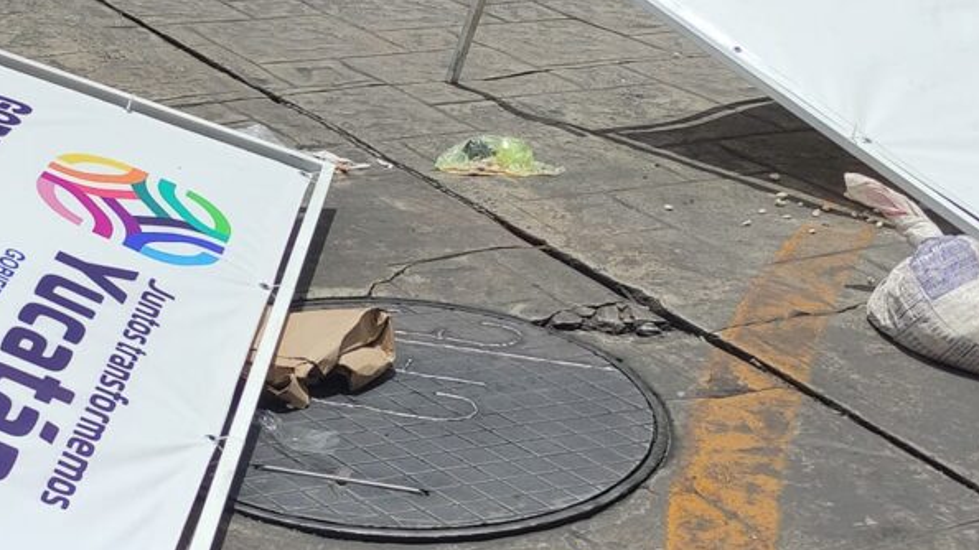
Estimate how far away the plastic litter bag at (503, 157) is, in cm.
515.2
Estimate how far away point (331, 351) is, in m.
3.74
